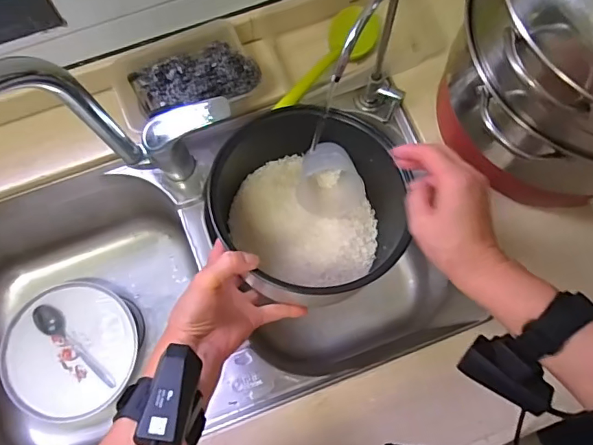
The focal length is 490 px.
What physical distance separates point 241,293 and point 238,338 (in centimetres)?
7.1

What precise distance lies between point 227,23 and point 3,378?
1.991 ft

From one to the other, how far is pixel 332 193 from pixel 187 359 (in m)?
0.295

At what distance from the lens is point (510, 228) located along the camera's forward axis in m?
0.604

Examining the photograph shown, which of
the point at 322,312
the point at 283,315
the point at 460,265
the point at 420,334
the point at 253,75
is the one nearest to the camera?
the point at 460,265

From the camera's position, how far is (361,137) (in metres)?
0.560

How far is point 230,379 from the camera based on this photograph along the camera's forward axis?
597 millimetres

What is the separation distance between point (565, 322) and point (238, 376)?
37.4 centimetres

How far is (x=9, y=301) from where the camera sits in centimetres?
75.8

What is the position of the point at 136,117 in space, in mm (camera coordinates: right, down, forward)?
(-205, -134, 630)

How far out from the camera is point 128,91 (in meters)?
0.621

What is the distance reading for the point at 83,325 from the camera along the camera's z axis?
771 mm

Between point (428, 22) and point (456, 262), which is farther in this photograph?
point (428, 22)

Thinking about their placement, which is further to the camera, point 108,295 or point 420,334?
point 108,295

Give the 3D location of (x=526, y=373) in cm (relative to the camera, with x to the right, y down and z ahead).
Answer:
(17.4, 11.5, 37.5)

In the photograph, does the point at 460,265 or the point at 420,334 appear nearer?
the point at 460,265

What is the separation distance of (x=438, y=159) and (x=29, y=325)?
663mm

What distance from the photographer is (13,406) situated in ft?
2.337

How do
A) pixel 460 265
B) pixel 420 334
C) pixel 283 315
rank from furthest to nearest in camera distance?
pixel 420 334 > pixel 283 315 > pixel 460 265

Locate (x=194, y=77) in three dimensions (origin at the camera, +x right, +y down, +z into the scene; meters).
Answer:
(-0.117, -0.167, 0.566)

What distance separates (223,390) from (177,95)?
35.5cm

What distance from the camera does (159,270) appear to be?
2.624ft

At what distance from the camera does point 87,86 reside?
1.947 feet
